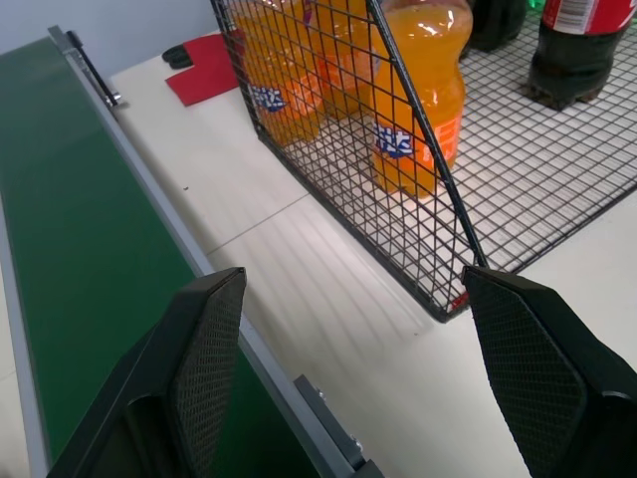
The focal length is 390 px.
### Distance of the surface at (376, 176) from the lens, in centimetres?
30.9 centimeters

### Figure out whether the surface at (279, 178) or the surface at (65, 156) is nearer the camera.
The surface at (65, 156)

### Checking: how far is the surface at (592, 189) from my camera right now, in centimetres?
27.3 centimeters

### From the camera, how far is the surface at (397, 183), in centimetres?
28.6 centimeters

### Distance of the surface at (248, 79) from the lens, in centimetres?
31.8 centimeters

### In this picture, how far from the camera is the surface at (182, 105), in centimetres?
44.4 centimeters

